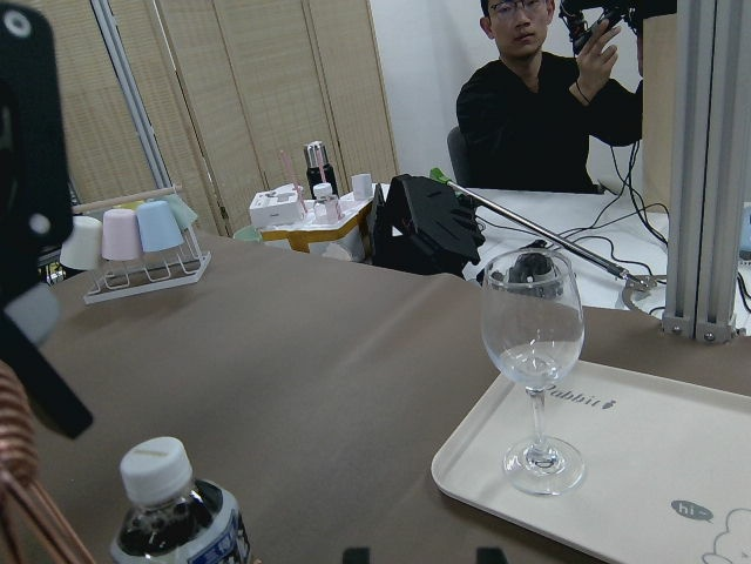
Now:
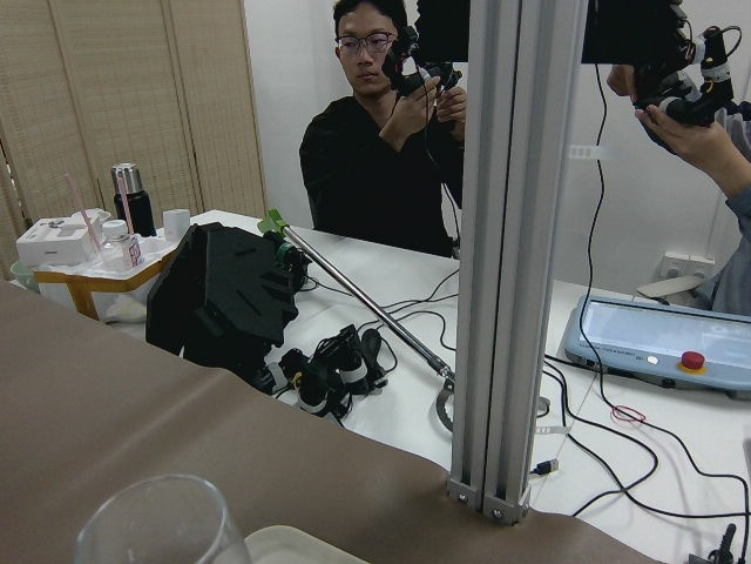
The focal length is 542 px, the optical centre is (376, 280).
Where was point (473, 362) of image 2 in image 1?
[686, 209]
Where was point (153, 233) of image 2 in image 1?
[342, 196]
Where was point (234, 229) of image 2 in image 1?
[420, 178]
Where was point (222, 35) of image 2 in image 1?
[353, 31]
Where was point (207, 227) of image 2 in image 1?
[400, 177]
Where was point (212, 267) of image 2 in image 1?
[414, 205]
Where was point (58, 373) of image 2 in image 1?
[316, 289]
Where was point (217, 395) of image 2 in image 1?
[447, 290]
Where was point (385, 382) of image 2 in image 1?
hidden
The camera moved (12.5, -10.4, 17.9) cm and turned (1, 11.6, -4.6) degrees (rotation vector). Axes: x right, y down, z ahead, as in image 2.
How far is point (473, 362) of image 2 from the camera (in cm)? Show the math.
Match in image 1: (686, 209)
Lens distortion: small
With the camera's turn undone = (686, 209) rotated by (-1, -11.6, 4.6) degrees = (557, 243)
Shift in y = 243 - 362 = -119 px
Pixels from centre = 243 - 280 = -37 px
Depth = (focal length * move down - pixels from centre * move ahead) / shift = (542 * (-10.4) - (-37) * 17.9) / (-119) = (-5636.8 - (-662.3)) / (-119) = -4974.5 / (-119) = 41.8 cm
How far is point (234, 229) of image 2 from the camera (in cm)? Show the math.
Match in image 1: (420, 178)
Lens distortion: small
With the camera's turn undone = (420, 178) rotated by (-1, -11.6, 4.6) degrees = (318, 187)
Shift in x = 318 - 234 = 84 px
Pixels from centre = 318 - 376 = -58 px
Depth = (focal length * move right - pixels from centre * move ahead) / shift = (542 * 12.5 - (-58) * 17.9) / 84 = (6775 - (-1038.2)) / 84 = 7813.2 / 84 = 93.0 cm
